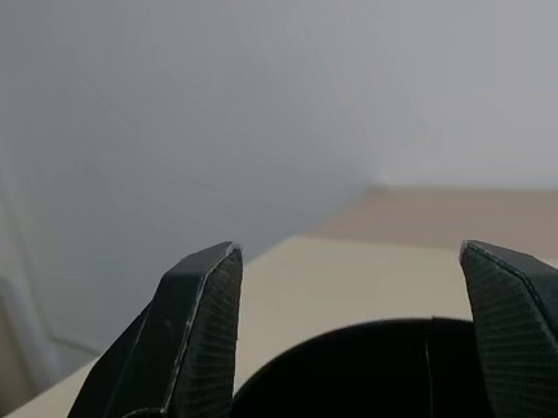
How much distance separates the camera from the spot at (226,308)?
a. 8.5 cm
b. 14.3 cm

a. 8.5 cm

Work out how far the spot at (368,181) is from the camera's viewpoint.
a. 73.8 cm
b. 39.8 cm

a. 73.8 cm

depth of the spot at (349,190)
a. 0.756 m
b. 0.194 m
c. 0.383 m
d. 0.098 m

a. 0.756 m

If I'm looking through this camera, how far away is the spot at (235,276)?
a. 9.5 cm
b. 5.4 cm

a. 9.5 cm

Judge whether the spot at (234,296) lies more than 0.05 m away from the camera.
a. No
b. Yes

b. Yes

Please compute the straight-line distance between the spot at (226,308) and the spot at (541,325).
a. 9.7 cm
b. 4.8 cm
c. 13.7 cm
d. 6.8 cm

b. 4.8 cm

